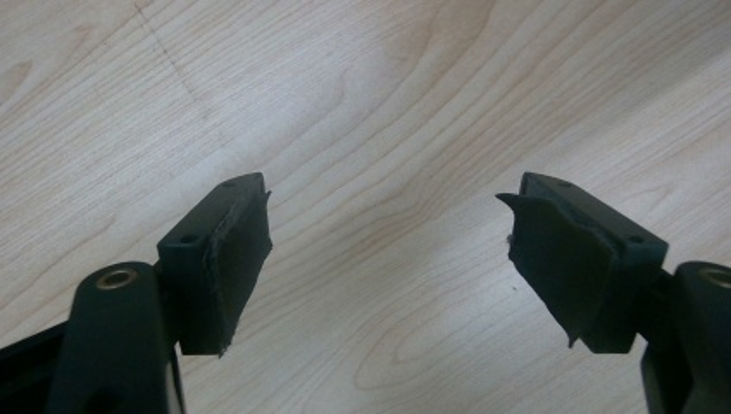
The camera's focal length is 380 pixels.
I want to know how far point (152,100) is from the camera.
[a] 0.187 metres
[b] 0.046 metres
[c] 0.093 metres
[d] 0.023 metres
a
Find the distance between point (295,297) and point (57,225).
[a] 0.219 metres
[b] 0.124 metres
b
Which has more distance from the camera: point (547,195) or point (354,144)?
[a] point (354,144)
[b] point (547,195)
a
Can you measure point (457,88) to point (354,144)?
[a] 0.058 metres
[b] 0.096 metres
a
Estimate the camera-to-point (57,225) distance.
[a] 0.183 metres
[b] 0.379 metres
a
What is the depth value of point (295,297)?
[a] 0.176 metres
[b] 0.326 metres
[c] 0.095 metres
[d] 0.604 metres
a
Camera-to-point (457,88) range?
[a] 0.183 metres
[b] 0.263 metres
a
